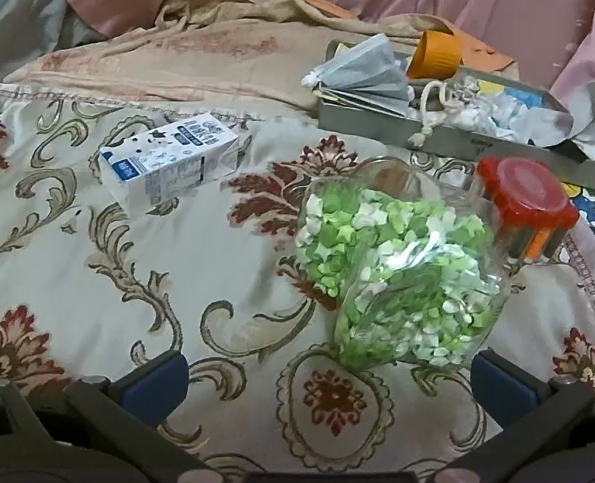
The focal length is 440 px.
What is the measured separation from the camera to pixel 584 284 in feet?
1.033

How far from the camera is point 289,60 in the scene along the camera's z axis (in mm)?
592

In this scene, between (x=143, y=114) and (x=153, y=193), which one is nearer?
(x=153, y=193)

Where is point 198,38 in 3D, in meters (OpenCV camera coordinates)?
(-0.161, -0.320, 0.629)

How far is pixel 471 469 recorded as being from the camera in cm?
5.7

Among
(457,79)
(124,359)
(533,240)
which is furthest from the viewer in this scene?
(457,79)

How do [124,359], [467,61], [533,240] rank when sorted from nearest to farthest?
1. [124,359]
2. [533,240]
3. [467,61]

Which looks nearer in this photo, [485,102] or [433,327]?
[433,327]

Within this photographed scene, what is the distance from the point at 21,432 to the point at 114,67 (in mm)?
559

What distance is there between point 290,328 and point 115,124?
283 mm

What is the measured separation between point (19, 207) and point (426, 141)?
0.388 m

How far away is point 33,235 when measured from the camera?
29.3 centimetres

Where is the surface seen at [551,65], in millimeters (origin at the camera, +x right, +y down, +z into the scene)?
(522, -374, 748)

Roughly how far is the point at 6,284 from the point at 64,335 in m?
0.069

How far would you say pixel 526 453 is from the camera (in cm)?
5.9

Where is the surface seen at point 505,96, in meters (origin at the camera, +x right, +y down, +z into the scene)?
(0.253, -0.180, 0.473)

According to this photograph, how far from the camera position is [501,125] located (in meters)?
0.447

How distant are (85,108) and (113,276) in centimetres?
23.6

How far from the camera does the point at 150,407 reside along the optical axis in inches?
4.16

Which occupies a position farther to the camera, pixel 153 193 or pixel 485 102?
pixel 485 102

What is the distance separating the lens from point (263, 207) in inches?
13.86

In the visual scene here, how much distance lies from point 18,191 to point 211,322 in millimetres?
222

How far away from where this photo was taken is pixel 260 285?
11.54 inches
